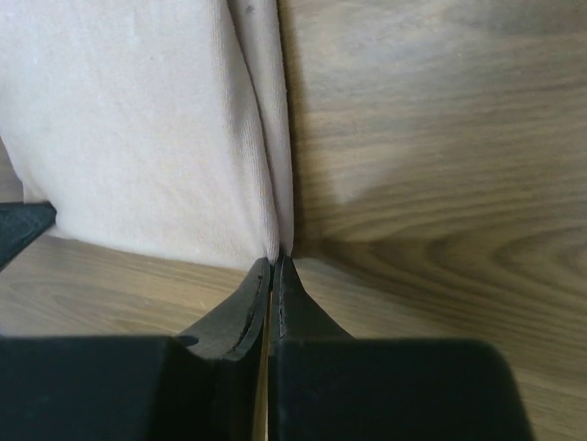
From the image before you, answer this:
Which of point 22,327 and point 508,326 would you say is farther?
point 22,327

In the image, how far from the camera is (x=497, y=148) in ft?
0.334

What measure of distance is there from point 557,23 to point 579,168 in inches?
1.30

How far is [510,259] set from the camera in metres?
0.110

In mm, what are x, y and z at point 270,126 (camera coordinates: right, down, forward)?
(-8, -32, 135)

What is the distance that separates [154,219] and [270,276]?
0.327ft

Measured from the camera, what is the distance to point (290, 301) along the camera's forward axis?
98 millimetres

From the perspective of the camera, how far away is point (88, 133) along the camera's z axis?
7.98 inches

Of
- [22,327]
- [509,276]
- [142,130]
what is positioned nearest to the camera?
[509,276]

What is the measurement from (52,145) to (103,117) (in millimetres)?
61

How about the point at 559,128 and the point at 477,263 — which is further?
the point at 477,263

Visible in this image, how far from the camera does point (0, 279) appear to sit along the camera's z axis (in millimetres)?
491

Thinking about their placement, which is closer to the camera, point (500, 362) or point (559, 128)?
point (500, 362)

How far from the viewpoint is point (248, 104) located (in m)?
0.134

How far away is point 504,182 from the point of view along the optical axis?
4.09 inches

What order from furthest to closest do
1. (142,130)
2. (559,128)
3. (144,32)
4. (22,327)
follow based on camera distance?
(22,327) > (142,130) > (144,32) > (559,128)

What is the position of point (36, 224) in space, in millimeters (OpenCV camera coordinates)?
(-173, 3, 261)

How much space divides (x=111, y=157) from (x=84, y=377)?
0.190 meters

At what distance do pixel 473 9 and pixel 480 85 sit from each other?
0.70 inches

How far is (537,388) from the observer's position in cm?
12.0

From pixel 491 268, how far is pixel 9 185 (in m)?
0.358

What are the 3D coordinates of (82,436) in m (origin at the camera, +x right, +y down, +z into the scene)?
(-0.016, 0.016, 0.029)

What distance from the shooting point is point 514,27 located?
90 mm
